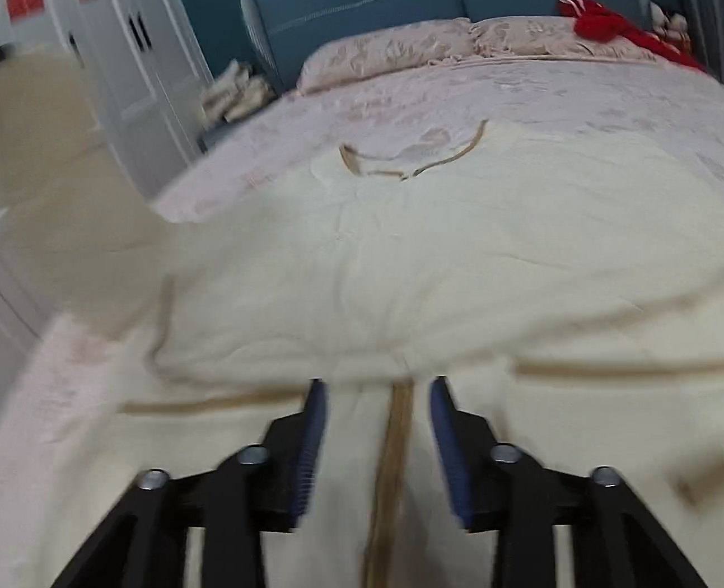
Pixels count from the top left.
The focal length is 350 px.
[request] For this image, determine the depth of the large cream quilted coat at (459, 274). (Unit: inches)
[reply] approximately 9.1 in
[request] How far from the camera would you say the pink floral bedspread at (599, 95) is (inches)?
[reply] approximately 18.3 in
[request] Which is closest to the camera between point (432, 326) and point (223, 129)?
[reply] point (432, 326)
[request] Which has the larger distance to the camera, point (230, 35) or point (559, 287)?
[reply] point (230, 35)
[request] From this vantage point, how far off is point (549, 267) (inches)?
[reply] approximately 8.2 in
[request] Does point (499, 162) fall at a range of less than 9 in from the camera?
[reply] no
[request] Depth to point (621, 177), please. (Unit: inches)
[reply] approximately 10.1 in
